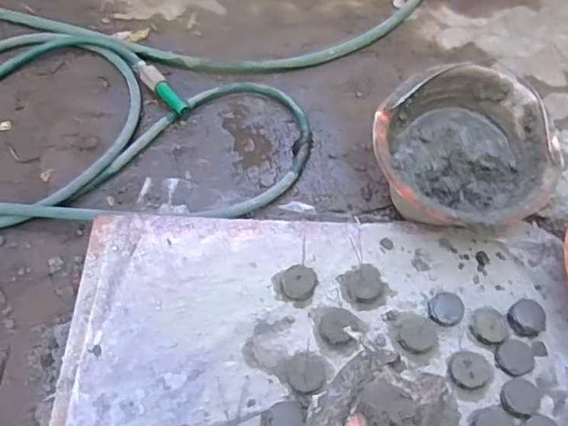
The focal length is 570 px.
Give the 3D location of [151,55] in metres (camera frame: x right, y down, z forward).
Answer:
(-0.232, -0.276, 1.003)

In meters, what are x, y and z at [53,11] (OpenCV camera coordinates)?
(-0.433, -0.379, 1.073)

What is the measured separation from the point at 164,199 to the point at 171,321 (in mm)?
230

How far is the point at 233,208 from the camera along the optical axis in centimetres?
87.2

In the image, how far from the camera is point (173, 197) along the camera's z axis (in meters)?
0.90

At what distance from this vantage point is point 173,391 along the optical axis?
689 mm

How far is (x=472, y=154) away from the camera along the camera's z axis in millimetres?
846

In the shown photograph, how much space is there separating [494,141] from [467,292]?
240 mm

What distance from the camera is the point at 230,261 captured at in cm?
77.3

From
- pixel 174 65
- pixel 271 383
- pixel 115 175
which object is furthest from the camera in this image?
pixel 174 65

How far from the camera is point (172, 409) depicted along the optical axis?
680 millimetres

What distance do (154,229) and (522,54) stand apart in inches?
29.23

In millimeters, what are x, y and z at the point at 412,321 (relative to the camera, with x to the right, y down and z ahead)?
(164, 138, 730)

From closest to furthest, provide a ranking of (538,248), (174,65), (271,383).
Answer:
(271,383) < (538,248) < (174,65)

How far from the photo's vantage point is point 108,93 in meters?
0.99

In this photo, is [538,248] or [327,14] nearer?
[538,248]

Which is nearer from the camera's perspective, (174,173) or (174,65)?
(174,173)

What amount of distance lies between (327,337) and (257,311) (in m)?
0.10

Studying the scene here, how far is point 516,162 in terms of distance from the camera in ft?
2.68

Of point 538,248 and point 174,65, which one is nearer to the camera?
point 538,248

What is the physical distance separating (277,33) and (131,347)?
63.7cm

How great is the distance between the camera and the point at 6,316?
79.8 cm

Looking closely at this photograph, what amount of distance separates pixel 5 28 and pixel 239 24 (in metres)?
0.43
